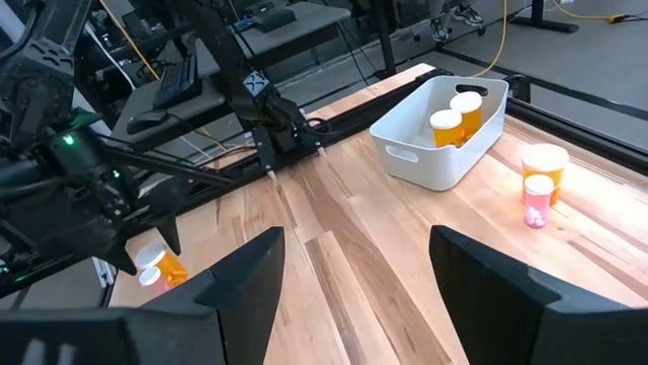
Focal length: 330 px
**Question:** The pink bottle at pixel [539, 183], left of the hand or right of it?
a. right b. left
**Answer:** a.

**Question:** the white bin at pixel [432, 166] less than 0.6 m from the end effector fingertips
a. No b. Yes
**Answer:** b.

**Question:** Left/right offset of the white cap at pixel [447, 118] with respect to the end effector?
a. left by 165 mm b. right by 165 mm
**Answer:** b.

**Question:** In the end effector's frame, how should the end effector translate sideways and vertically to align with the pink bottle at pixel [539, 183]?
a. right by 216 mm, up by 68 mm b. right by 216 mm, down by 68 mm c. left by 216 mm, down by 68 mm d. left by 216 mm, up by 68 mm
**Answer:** b.

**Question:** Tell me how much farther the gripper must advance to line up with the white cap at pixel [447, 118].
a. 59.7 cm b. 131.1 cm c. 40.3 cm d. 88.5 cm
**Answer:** c.

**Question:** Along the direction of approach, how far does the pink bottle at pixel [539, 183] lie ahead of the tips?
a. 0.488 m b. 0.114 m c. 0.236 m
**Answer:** c.

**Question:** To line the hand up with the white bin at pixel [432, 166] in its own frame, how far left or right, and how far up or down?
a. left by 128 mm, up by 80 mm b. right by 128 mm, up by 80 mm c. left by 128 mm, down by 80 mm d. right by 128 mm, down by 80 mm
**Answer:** d.

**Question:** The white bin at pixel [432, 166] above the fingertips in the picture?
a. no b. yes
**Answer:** b.

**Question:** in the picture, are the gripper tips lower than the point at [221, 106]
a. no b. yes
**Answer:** b.

